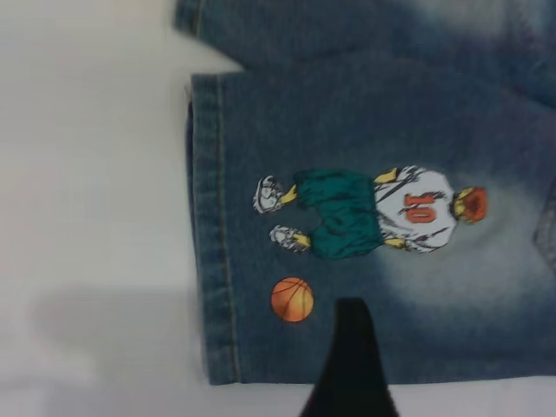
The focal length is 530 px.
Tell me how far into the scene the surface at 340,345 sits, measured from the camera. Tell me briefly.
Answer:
Estimated at 102 mm.
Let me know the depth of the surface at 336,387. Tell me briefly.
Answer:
The camera is 88 mm from the surface at 336,387.
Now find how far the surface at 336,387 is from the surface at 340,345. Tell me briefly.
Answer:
I'd say 14 mm.
